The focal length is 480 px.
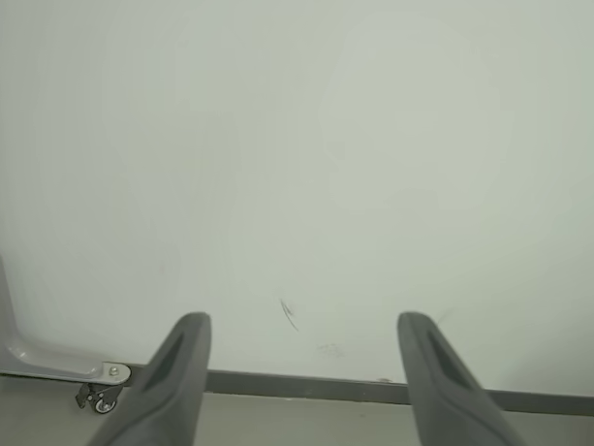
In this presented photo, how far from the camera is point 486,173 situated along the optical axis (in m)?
0.664

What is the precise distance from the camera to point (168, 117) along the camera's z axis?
24.88 inches

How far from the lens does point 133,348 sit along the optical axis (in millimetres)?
765

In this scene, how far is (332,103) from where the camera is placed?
62.8cm

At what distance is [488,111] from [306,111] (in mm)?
241

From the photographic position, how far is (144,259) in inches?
27.84

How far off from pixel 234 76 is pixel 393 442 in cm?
59.2

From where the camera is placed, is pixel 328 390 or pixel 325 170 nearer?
pixel 325 170

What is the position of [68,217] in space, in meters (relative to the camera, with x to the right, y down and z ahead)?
(-0.321, -0.007, 0.680)

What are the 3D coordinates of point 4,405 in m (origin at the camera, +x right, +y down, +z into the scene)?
(-0.448, 0.279, 0.712)

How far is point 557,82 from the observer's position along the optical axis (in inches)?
24.31

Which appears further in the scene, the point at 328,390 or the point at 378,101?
the point at 328,390

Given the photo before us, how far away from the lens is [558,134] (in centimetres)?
64.3

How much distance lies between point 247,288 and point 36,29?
43.2 cm

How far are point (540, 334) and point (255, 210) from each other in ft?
1.696

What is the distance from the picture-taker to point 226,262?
27.98 inches

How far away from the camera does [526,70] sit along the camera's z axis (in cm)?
61.2

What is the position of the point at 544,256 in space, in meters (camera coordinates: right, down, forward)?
(0.380, 0.051, 0.713)

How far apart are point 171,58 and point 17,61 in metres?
0.190

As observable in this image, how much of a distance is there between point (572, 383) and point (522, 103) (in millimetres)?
523
